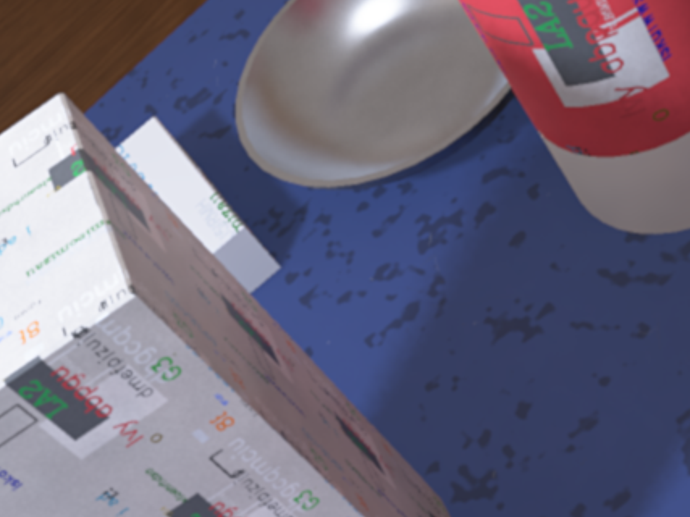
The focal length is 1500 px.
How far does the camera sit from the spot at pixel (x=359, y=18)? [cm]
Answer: About 59.8 centimetres
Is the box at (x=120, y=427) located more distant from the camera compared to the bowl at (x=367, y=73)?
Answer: No
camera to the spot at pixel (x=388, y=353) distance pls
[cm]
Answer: About 50.2 centimetres
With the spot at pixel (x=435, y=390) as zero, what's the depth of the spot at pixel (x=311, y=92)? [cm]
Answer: About 10.5 centimetres
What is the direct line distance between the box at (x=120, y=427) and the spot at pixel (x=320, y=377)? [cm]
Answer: About 11.0 centimetres
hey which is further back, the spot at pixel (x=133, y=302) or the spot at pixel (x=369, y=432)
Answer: The spot at pixel (x=369, y=432)
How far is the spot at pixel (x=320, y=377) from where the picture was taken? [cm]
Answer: About 39.7 centimetres
